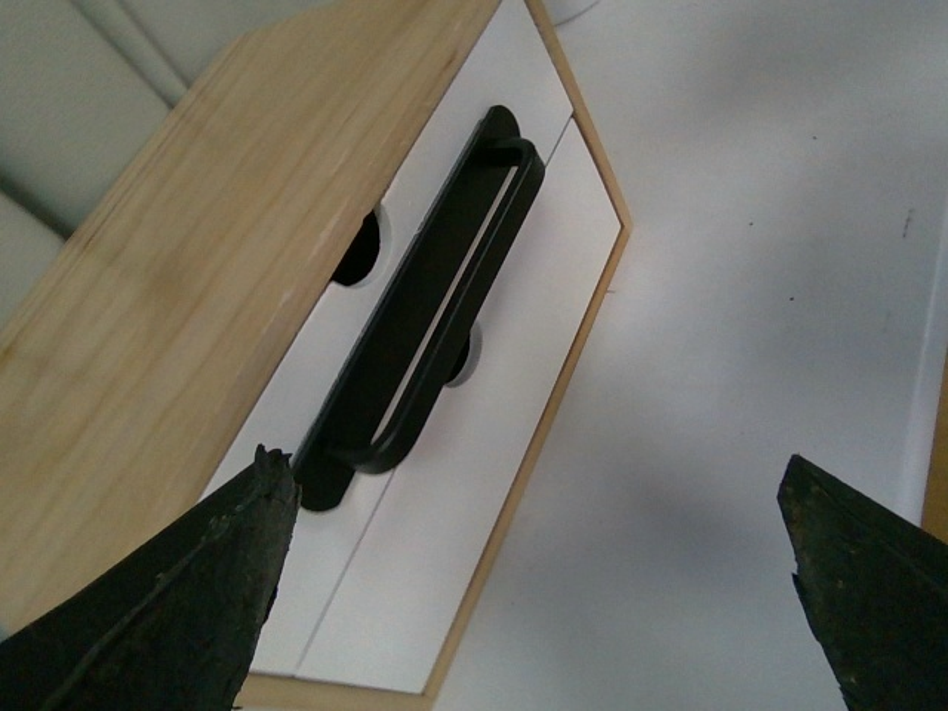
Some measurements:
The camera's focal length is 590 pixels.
**Question:** how much do we shift the wrist sideways to center the fingers on the drawer @ (452, 157)
**Answer:** Left 0.8 inches

**Question:** Teleop check — nudging the hand 17 inches forward, would it still be short of the drawer @ (452, 157)? Answer yes or no.
**Answer:** No

